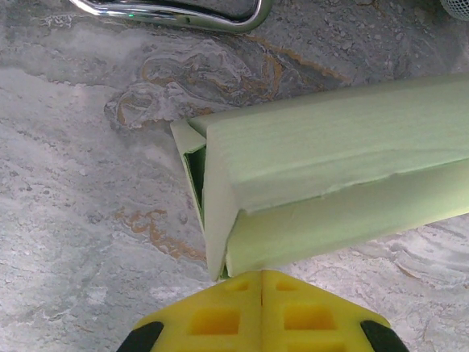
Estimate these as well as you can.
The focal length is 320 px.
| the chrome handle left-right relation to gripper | Left. |
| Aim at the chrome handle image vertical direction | Up. |
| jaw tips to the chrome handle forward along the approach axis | 111 mm. |
